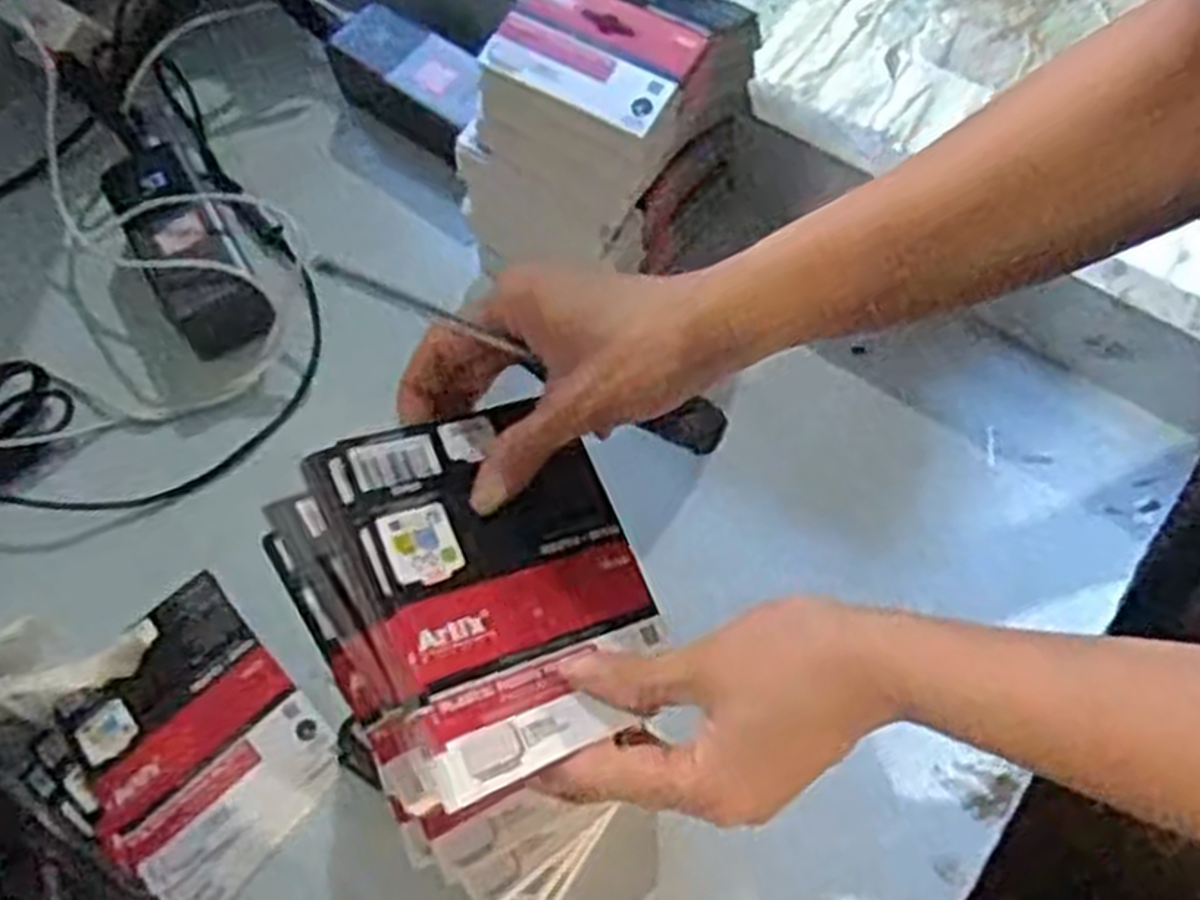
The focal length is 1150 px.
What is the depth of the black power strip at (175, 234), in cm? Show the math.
Opposite edges: (139, 149), (239, 350)
Actual size ~ 13.6 cm
Apparent size = sqrt((239 - 139)**2 + (350 - 149)**2) = 225 px
Depth = focal length * actual size / apparent size = 1150 * 13.6 / 225 = 69.5 cm
